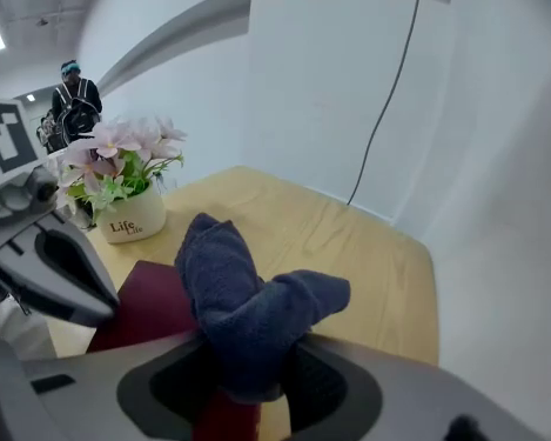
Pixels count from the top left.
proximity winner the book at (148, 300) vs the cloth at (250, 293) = cloth
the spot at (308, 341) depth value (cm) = 7.3
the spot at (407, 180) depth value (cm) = 48.8
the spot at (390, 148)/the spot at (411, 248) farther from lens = spot at (390, 148)
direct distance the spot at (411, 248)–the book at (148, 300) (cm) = 51.1
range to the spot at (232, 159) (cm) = 81.8
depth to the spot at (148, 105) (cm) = 104.1
